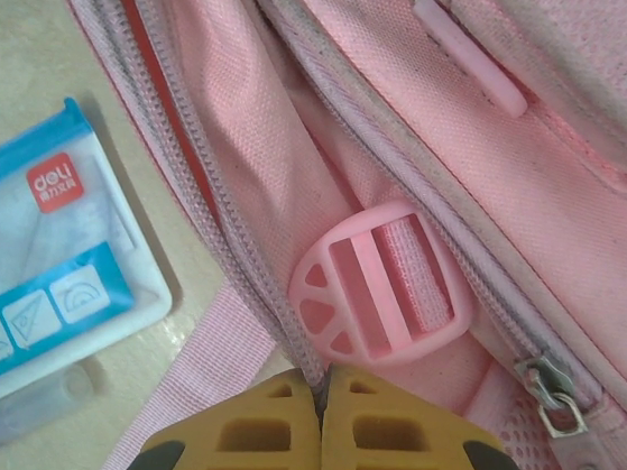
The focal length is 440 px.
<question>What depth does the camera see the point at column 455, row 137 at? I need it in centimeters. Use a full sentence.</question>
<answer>The point at column 455, row 137 has a depth from the camera of 8.7 centimeters.</answer>
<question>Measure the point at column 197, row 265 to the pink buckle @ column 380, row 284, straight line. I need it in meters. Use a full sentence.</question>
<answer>The direct distance between the point at column 197, row 265 and the pink buckle @ column 380, row 284 works out to 0.088 meters.</answer>
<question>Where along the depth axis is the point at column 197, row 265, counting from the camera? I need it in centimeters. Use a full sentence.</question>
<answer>From where the picture was taken, the point at column 197, row 265 is about 16.1 centimeters away.</answer>
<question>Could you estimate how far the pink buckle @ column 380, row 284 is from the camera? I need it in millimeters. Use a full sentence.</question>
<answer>The pink buckle @ column 380, row 284 lies at roughly 93 millimeters from the camera.</answer>
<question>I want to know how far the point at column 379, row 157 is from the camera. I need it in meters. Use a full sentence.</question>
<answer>The range from the camera to the point at column 379, row 157 is 0.092 meters.</answer>
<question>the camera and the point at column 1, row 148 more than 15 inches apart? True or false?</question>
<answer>false</answer>
